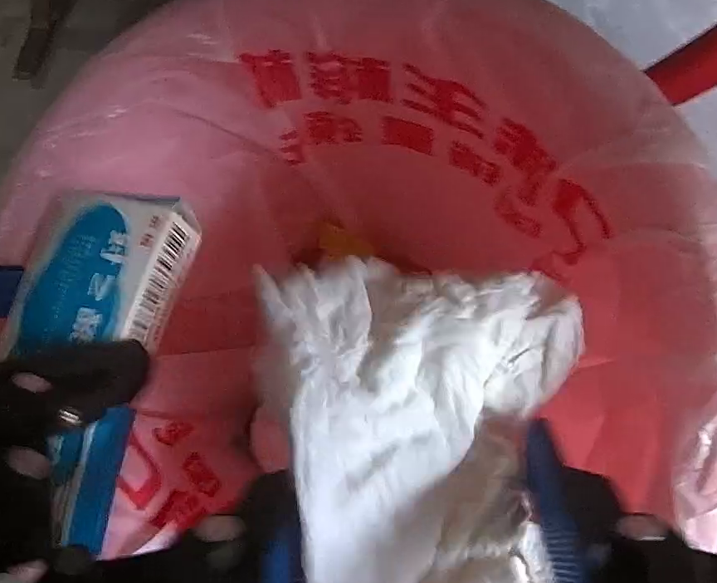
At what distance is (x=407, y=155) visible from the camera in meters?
0.230

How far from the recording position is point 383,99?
0.195 metres

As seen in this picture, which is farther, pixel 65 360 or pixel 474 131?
pixel 474 131

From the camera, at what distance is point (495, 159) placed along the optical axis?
19.2cm

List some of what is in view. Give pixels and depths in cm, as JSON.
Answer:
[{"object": "bag", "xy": [684, 392], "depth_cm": 10.1}, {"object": "tissue", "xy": [426, 425], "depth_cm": 11.0}]

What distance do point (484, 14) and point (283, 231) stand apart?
0.625ft

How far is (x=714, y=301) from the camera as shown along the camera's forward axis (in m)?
0.094

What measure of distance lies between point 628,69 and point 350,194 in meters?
0.180

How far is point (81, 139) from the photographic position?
0.171 metres

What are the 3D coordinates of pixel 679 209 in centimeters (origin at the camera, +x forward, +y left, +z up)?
(10.2, -7.5, 2.0)

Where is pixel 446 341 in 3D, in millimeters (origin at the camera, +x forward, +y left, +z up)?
(113, -20, -11)

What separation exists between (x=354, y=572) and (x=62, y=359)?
0.084m

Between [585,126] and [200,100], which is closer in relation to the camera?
[585,126]

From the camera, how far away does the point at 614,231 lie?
0.445 feet

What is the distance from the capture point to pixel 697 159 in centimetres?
9.8

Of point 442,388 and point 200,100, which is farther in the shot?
point 200,100

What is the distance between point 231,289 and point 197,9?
171mm

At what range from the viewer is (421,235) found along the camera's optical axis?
29.3cm
